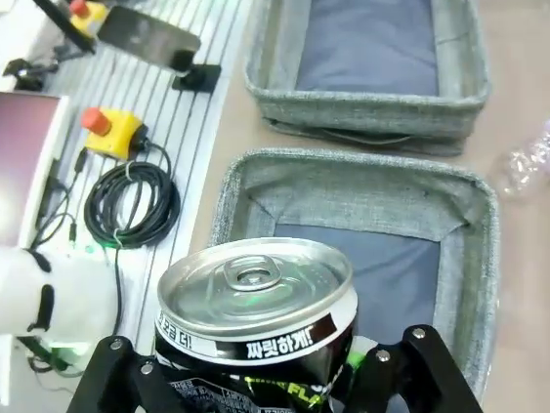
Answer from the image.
**What's the camera's distance to the surface at (173, 209)?**
about 20.7 in

**Camera distance of the surface at (486, 231)?**
about 9.6 in

**From where the camera sits, does the surface at (256, 132) lie nearer than the dark can near (256, 317)? Reply YES or NO.**
NO

**Which sits closer to the camera, the surface at (341, 353) or the surface at (77, 348), in this frame?**
the surface at (341, 353)

**please estimate depth for the surface at (430, 227)**
about 12.1 in

**Range to the surface at (92, 19)?**
about 25.6 in

**Give me the direct distance from the surface at (92, 19) to the dark can near (256, 317).**
about 32.5 in

**Measure how far the surface at (77, 348) and the surface at (256, 132) are from each other.**
about 16.5 in

